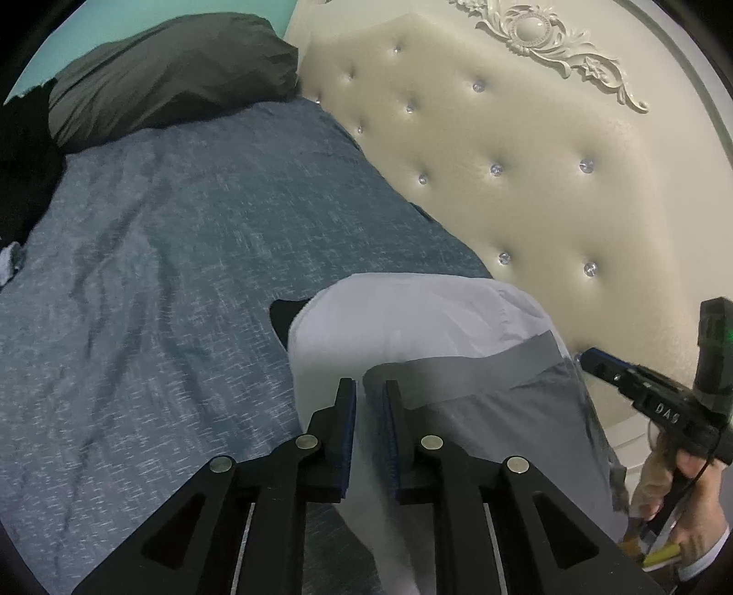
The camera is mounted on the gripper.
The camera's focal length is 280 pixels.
The surface at (481, 249) and the surface at (462, 343): which is further from the camera? surface at (481, 249)
Find the distance between the surface at (481, 249) and the surface at (201, 187). Give it in centimetres. Just the number. 44.8
what is distance of the surface at (408, 127) to the camera
Give it in centimetres. Just the number. 42.1
Please tell me the depth of the surface at (201, 187) as seen from the camera. Give it in centimetres. Just the number. 34.3
Tell me the distance from the viewpoint to the surface at (389, 349). Give it in centimetres. Just the number. 17.3
Tell me how far into the scene the surface at (444, 332) sits, measured from the camera. Give it in centimetres. Just the number. 18.5
Is the separation between the surface at (358, 470) and the camera under 20 centimeters? Reply YES or NO. YES
